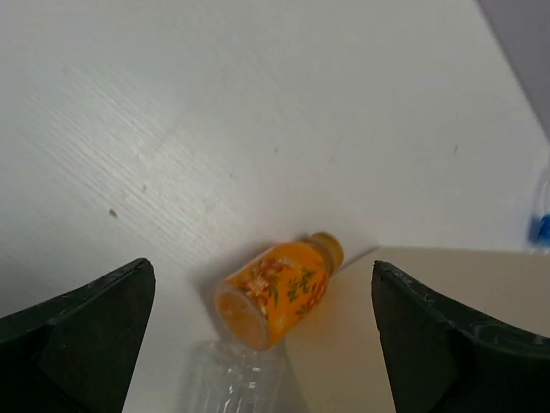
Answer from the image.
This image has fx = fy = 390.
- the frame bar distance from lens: No frame bar in view.
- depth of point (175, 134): 32 cm.
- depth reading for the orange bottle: 29 cm.
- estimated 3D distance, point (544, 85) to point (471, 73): 12 cm.
